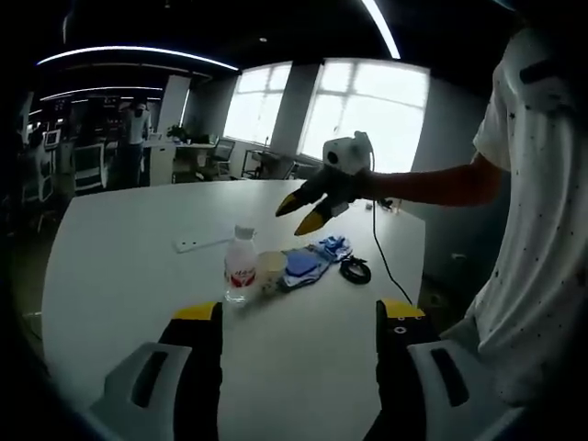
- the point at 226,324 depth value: 29.8 centimetres
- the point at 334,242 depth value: 69.3 centimetres
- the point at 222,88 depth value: 403.4 centimetres
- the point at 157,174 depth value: 236.8 centimetres
